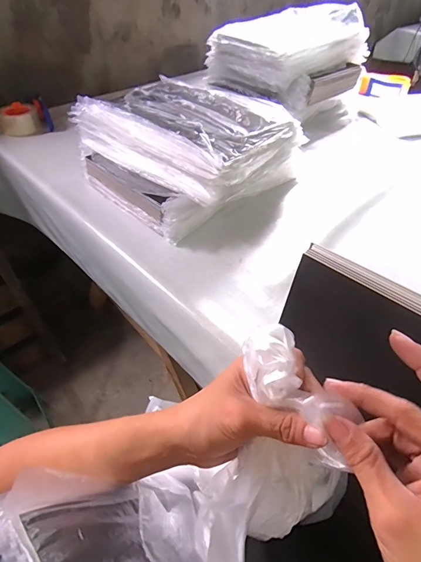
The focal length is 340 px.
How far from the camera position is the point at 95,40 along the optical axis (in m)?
1.109

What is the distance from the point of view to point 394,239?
2.151 feet

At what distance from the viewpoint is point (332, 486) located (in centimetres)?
27.7

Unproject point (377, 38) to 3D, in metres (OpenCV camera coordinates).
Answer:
(0.992, -1.441, 2.031)

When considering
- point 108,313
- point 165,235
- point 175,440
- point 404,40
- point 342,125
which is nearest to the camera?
point 175,440

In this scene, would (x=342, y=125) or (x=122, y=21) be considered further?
(x=122, y=21)

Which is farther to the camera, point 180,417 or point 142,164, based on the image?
point 142,164

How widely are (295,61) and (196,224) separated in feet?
1.828

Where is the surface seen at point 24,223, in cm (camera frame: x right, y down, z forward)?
(-60.5, -18.8, 111.4)

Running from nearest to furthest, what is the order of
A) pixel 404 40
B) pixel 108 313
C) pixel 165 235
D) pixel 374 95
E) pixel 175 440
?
pixel 175 440 → pixel 165 235 → pixel 374 95 → pixel 108 313 → pixel 404 40

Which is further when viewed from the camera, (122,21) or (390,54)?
(390,54)

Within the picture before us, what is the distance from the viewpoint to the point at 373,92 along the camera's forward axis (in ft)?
3.692

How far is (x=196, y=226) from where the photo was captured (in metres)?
0.634

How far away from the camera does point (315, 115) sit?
1.075 meters

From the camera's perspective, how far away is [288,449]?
0.238 meters

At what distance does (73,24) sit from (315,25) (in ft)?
2.368

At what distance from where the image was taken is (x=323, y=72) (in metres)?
0.942

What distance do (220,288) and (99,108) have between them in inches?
17.69

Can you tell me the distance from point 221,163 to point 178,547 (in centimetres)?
50.6

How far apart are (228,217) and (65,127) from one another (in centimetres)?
61.4

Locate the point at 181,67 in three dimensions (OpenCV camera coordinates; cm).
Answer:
(-11.6, -85.1, 136.0)

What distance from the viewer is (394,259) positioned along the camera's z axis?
0.620 metres

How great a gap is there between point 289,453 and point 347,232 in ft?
1.688
